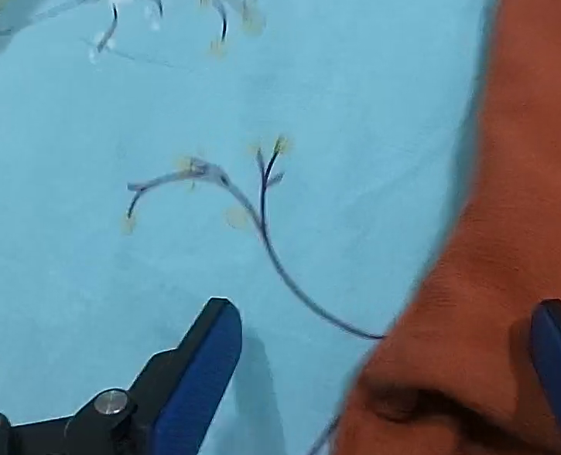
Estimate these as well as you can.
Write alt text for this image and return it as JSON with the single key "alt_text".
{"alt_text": "Rust-orange fabric on a light blue sheet with a branch print, seen between dark gripper fingers"}
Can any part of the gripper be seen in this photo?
Yes, it can.
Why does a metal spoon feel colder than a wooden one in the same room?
Metal conducts heat away from your hand faster than wood does.
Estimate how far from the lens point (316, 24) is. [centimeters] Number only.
18.7
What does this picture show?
A rust-orange cloth lies on a light blue sheet printed with thin branches and small yellow buds, with dark gripper fingers at the bottom and right edges.
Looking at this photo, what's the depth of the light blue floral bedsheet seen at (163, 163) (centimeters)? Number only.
16.4
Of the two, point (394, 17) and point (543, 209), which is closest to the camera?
point (543, 209)
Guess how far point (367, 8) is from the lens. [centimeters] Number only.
18.9
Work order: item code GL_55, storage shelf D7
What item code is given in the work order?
GL_55
